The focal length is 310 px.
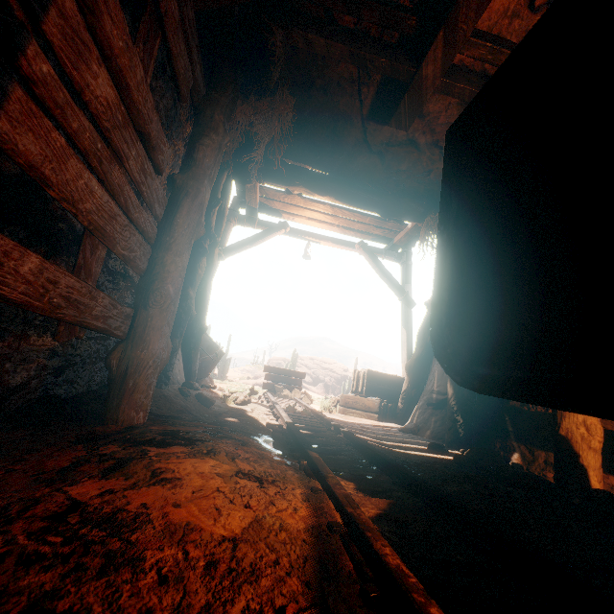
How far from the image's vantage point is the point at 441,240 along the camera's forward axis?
0.85 m

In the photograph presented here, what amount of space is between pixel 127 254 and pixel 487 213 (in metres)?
2.29

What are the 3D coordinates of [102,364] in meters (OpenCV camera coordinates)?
(-2.24, 0.62, 3.36)

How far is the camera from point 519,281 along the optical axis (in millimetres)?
574

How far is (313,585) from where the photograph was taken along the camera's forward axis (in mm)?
975

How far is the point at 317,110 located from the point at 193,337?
440 cm

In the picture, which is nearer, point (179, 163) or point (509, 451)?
point (179, 163)

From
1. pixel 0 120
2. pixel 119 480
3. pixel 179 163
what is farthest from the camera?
pixel 179 163

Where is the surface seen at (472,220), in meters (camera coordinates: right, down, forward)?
(0.41, -0.21, 0.76)

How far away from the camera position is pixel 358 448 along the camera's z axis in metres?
3.22

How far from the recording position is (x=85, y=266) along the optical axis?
1.88 metres

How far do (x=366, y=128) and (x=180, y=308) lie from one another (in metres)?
3.71

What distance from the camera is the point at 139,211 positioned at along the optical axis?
89.6 inches

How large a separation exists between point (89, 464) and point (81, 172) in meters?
1.46

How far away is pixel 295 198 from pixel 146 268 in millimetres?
4931

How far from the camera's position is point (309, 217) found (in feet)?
25.3

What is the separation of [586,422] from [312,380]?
33.7 metres

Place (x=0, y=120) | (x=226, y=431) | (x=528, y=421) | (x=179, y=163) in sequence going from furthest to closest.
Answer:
(x=528, y=421)
(x=179, y=163)
(x=226, y=431)
(x=0, y=120)

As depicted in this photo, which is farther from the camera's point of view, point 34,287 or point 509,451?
point 509,451

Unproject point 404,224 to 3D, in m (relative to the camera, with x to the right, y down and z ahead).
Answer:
(2.29, -1.93, 7.21)

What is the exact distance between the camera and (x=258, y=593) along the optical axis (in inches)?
35.1

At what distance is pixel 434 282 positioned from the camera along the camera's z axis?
84 centimetres

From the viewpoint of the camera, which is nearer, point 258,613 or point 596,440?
point 258,613
